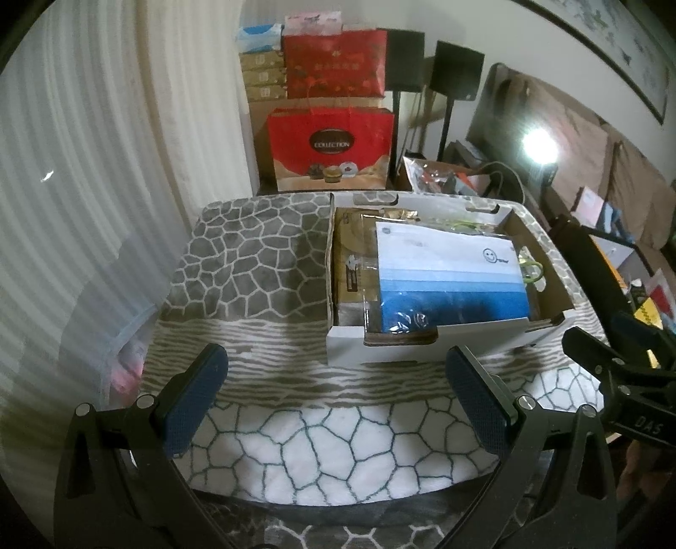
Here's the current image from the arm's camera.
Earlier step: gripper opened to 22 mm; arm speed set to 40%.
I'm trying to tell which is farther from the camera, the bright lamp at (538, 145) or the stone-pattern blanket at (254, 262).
the bright lamp
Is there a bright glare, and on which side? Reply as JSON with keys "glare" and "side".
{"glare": true, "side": "right"}
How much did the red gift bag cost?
The photo can't show what the red bag cost.
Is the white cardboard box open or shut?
The white cardboard box is open.
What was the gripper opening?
22 mm
